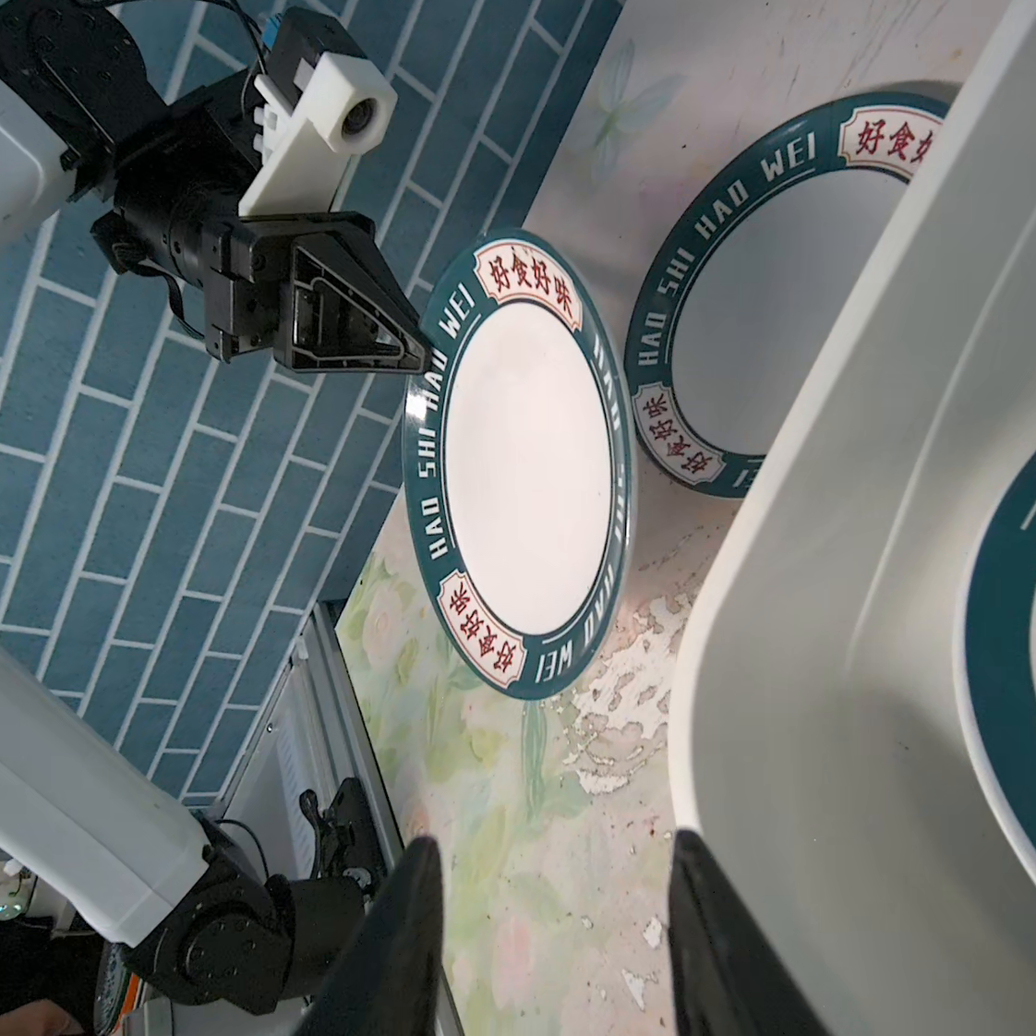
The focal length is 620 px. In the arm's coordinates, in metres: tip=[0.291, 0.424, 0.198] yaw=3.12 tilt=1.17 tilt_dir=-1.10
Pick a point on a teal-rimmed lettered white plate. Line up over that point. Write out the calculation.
Teal-rimmed lettered white plate: pixel (519, 445)
Where the gripper would land: (535, 863)
Gap right in the image ≈ -0.095 m
Gap up in the image ≈ 0.147 m
Image right, in the arm's axes = (cos(yaw), sin(yaw)) = (cos(3.12), sin(3.12)) = (-1.000, 0.022)
Image up, in the arm's axes = (-sin(yaw), cos(yaw)) = (-0.022, -1.000)
Move = gap right · image right + gap up · image up = -0.095 · (-1.000, 0.022) + 0.147 · (-0.022, -1.000) = (0.092, -0.149) m
Target = tip + move = (0.291, 0.424) + (0.092, -0.149) = (0.383, 0.275) m
Distance to move = √(0.092² + (-0.149)²) = 0.175 m
Lined up to begin with (within 0.02 m)? 0.175 ≥ 0.02, so no
